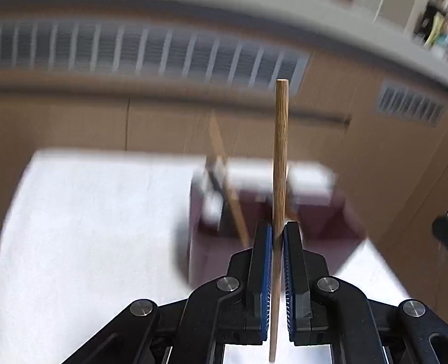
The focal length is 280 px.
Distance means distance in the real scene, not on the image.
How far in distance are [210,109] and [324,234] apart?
27.6 cm

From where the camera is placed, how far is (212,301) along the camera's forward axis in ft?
0.249

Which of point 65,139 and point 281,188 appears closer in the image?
point 281,188

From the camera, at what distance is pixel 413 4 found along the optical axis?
718 mm

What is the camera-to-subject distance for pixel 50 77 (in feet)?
1.207

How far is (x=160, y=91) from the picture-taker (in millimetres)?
430

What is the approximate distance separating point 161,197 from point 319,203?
0.762ft

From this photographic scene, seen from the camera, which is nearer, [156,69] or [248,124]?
[156,69]

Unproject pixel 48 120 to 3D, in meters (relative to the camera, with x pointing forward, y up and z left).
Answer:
(0.412, 0.095, 0.312)

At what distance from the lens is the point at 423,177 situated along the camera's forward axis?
74.7 centimetres

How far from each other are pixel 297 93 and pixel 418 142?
17.39 inches

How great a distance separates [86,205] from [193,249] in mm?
207

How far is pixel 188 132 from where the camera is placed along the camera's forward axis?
1.601 ft

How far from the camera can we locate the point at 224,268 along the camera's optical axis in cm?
27.0

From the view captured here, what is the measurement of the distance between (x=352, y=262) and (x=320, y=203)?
136 millimetres

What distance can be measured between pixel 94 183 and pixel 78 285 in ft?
0.583

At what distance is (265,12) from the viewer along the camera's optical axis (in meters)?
0.355

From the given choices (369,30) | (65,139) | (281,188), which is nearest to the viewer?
(281,188)

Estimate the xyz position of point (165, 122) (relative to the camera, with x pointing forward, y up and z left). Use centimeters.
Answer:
(46.7, 9.9, 10.4)

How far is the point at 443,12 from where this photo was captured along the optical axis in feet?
2.116

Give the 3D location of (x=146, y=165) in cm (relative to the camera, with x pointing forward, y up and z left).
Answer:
(47.7, 2.7, 13.7)

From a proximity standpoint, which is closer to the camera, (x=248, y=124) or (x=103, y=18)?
(x=103, y=18)

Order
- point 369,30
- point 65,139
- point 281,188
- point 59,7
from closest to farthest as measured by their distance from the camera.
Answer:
point 281,188, point 59,7, point 369,30, point 65,139
